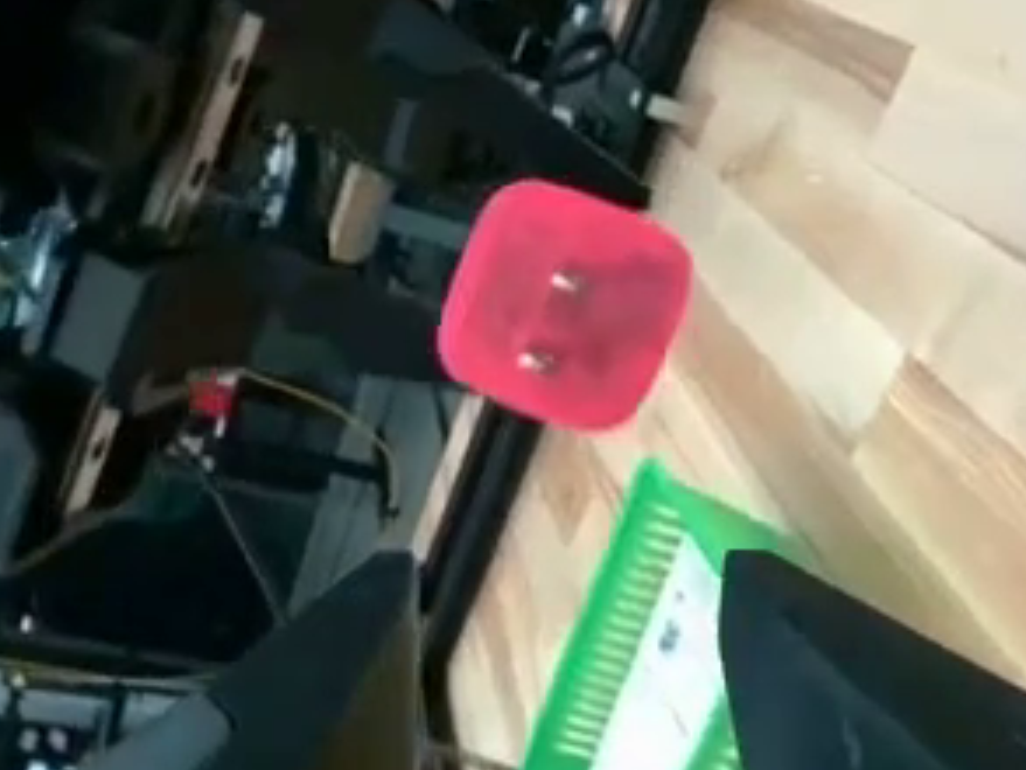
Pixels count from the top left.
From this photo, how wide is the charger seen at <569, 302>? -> roughly 1.4 inches
